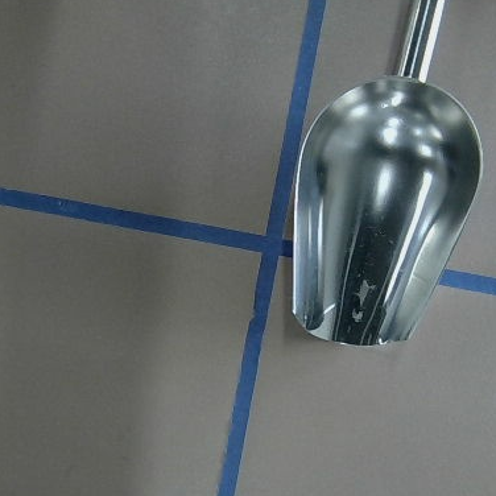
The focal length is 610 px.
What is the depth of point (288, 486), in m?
0.360
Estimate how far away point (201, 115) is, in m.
0.357
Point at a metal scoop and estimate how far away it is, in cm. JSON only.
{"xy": [388, 232], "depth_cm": 33.0}
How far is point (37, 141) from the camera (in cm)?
35.3
